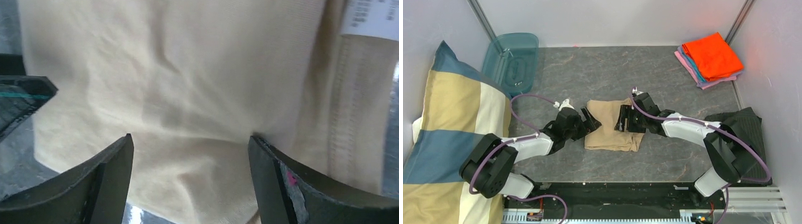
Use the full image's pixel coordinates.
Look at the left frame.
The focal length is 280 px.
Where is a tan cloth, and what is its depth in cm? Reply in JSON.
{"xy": [181, 61], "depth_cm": 14.9}
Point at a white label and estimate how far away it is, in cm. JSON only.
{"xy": [385, 3], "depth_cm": 11.4}
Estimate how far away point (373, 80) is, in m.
0.133
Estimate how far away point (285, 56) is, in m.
0.126
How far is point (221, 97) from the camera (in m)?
0.144
